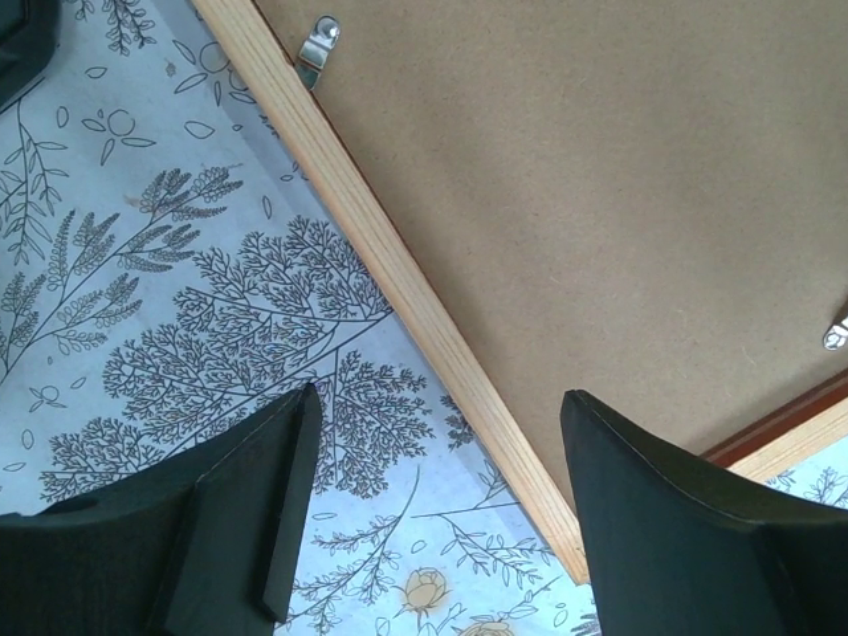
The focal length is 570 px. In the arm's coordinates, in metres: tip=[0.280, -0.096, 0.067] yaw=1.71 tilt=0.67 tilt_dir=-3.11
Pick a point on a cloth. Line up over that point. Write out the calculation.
Cloth: at (437, 399)
Going straight down, the gripper lands at: (431, 349)
Error right in the image ≈ 0.003 m
Error up in the image ≈ -0.022 m
Image right, in the arm's axes = (cos(yaw), sin(yaw)) = (cos(1.71), sin(1.71)) = (-0.139, 0.990)
Image up, in the arm's axes = (-sin(yaw), cos(yaw)) = (-0.990, -0.139)
Move = error right · image right + error up · image up = 0.003 · (-0.139, 0.990) + (-0.022) · (-0.990, -0.139) = (0.021, 0.006) m
New position = tip + move = (0.280, -0.096) + (0.021, 0.006) = (0.301, -0.090) m
Distance to move = √(0.021² + 0.006²) = 0.022 m
Lined up to begin with (within 0.02 m)? 0.022 ≥ 0.02, so no
